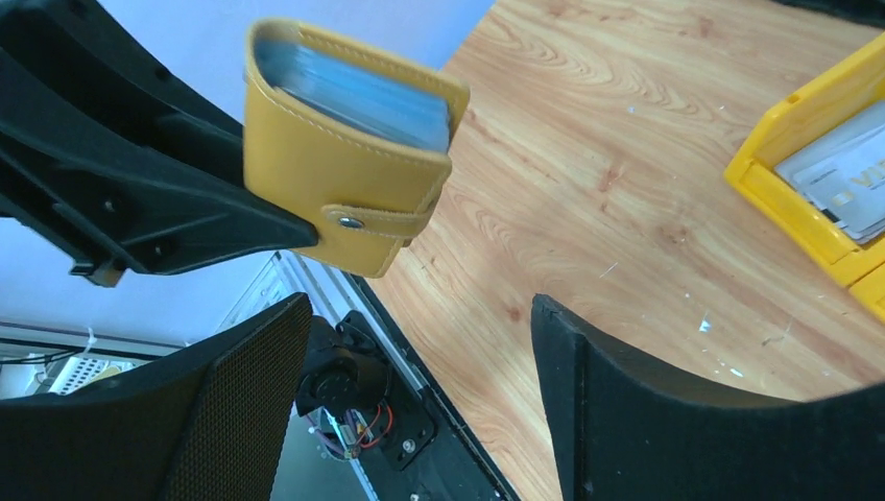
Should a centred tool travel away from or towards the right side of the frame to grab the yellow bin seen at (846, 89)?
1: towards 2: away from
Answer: 1: towards
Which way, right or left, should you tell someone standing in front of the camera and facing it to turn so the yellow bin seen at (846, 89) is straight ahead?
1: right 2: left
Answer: 2: left
